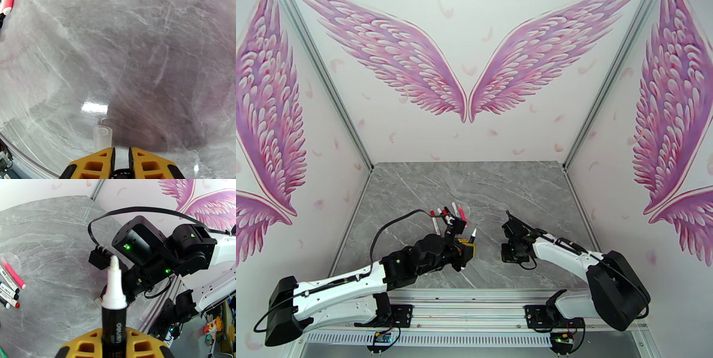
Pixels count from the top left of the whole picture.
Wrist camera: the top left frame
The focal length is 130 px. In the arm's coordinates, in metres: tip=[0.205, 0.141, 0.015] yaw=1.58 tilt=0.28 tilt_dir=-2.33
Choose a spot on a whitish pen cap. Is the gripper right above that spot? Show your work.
Whitish pen cap: pixel (102, 136)
Spot straight below the gripper: (126, 143)
Offset right in the image ≈ -0.019 m
Offset up in the image ≈ 0.008 m
Image right, in the arm's axes = (cos(yaw), sin(yaw)) = (cos(1.58), sin(1.58)) = (-0.009, 1.000)
Image up, in the arm's axes = (-sin(yaw), cos(yaw)) = (-1.000, -0.009)
Move = offset right · image right + offset up · image up = -0.019 · (-0.009, 1.000) + 0.008 · (-1.000, -0.009) = (-0.008, -0.019) m
Goal = tip + move = (0.205, 0.141) + (-0.008, -0.019) = (0.197, 0.122) m
Distance to move = √((-0.008)² + (-0.019)²) = 0.021 m
Lined up (within 0.02 m)? 0.021 ≥ 0.02, so no
